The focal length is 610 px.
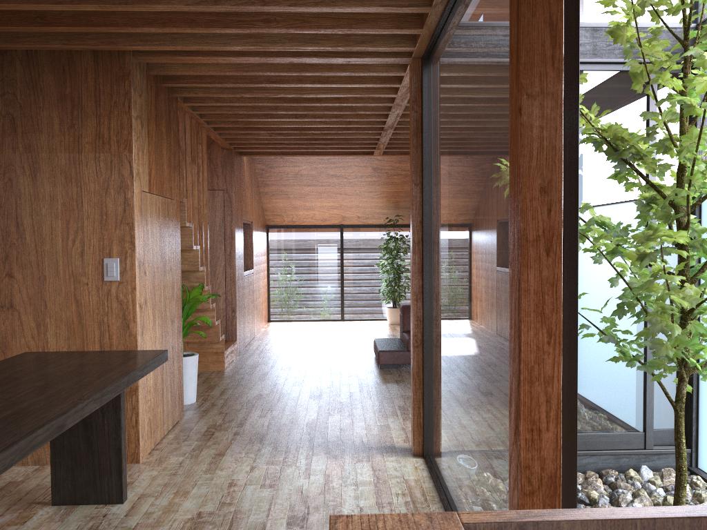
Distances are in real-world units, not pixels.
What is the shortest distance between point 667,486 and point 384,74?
2.90m

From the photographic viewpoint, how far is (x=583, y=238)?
9.46 feet

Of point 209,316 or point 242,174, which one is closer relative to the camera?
point 209,316

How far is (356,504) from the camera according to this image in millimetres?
2918

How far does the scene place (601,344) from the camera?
3.61m

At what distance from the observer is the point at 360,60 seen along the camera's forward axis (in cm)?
351

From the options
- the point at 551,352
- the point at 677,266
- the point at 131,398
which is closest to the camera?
the point at 551,352

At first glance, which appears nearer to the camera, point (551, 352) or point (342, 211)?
point (551, 352)

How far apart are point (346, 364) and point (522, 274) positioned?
5.03 meters

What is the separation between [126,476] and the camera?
2.98 meters

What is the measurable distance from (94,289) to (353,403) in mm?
2166

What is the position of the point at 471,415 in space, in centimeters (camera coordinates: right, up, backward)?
(42, -57, -237)

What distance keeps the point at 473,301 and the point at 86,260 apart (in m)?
2.27

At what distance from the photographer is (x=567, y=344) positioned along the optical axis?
150cm

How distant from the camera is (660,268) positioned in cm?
220

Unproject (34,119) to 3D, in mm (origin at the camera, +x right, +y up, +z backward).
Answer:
(-1819, 828, -3388)

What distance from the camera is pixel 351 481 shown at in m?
3.20

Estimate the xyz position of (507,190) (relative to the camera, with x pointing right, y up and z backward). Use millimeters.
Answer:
(433, 236, -1838)

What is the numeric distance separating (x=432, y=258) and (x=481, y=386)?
122 cm

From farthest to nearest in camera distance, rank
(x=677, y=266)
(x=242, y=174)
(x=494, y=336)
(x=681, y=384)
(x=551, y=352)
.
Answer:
(x=242, y=174)
(x=681, y=384)
(x=677, y=266)
(x=494, y=336)
(x=551, y=352)

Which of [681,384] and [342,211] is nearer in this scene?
[681,384]

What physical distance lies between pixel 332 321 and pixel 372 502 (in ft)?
22.6

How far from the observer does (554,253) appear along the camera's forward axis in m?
1.44
